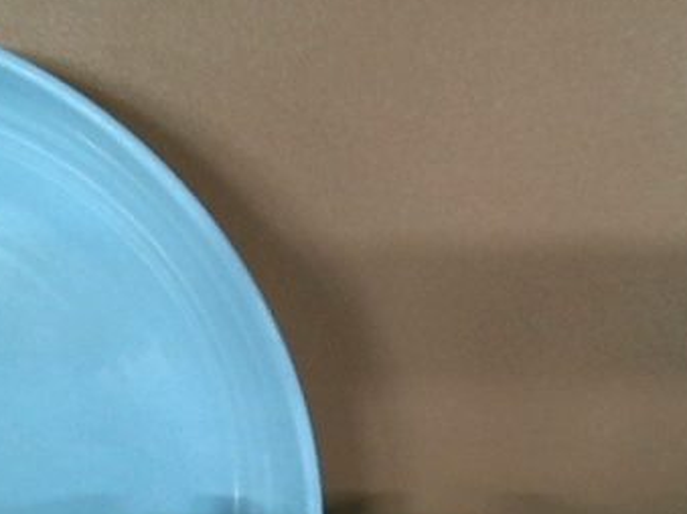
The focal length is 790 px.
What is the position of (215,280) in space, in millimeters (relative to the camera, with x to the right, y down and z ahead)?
(-25, 5, 155)

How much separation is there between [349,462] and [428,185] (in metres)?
0.06

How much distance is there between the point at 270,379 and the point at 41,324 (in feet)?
0.17

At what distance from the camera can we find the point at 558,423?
0.17m

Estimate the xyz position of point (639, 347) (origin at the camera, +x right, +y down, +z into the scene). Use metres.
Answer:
(0.065, 0.020, 0.170)

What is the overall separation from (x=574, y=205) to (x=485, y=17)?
0.04m

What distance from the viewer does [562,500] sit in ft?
0.57

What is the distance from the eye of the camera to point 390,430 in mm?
173

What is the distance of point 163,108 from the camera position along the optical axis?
0.17 meters

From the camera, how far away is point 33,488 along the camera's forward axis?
171 millimetres

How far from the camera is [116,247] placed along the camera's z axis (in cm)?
16.2

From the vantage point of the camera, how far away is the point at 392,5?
164 mm

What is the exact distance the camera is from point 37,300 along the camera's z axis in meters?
0.17

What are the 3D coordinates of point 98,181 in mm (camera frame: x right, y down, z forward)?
(-49, -15, 158)

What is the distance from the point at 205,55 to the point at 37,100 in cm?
3.5

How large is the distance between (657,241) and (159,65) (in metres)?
0.11

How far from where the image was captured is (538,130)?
16.6 centimetres

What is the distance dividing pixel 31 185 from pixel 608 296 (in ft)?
0.41
